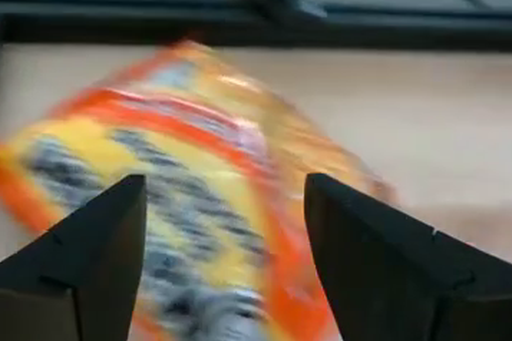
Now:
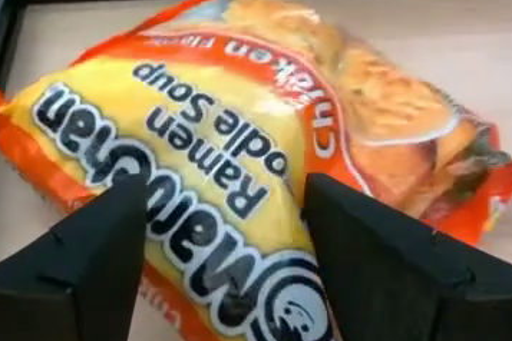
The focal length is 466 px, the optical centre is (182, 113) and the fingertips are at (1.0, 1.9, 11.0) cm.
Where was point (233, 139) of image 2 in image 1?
[194, 199]
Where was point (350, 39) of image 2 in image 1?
[285, 106]
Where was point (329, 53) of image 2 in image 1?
[269, 120]
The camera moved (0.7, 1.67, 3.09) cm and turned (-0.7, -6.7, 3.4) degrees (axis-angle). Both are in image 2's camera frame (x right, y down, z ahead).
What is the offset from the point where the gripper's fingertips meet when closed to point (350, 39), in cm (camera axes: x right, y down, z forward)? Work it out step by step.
Match in image 1: (285, 106)
Lens distortion: small
Corrected for the turn = (285, 106) rotated by (0.7, 6.7, -3.4) degrees = (343, 92)
Shift in y = 92 - 39 = 53 px
Pixels from centre = 92 - 113 = -21 px
Depth = (focal length * move down - pixels from centre * move ahead) / shift = (466 * 1.67 - (-21) * 3.09) / 53 = (778.22 - (-64.89)) / 53 = 843.11 / 53 = 15.9 cm
Right of the camera = (x - centre x) * depth / focal length = (350 - 182) * 15.9 / 466 = 5.7 cm
Down from the camera = (y - centre y) * depth / focal length = (39 - 113) * 15.9 / 466 = -2.5 cm
From the fingertips = (right, down, depth) - fingertips = (5.7, -2.5, 15.9) - (1.0, 1.9, 11.0) = (4.7, -4.4, 4.9) cm
Is that point where the fingertips would close? no
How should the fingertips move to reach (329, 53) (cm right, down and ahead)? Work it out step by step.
Match in image 1: (269, 120)
Lens distortion: small
Corrected for the turn = (269, 120) rotated by (0.7, 6.7, -3.4) degrees = (327, 107)
Shift in y = 107 - 53 = 54 px
Pixels from centre = 107 - 113 = -6 px
Depth = (focal length * move down - pixels from centre * move ahead) / shift = (466 * 1.67 - (-6) * 3.09) / 54 = (778.22 - (-18.54)) / 54 = 796.76 / 54 = 14.8 cm
Right of the camera = (x - centre x) * depth / focal length = (329 - 182) * 14.8 / 466 = 4.7 cm
Down from the camera = (y - centre y) * depth / focal length = (53 - 113) * 14.8 / 466 = -1.9 cm
From the fingertips = (right, down, depth) - fingertips = (4.7, -1.9, 14.8) - (1.0, 1.9, 11.0) = (3.7, -3.8, 3.8) cm
Is that point where the fingertips would close? no
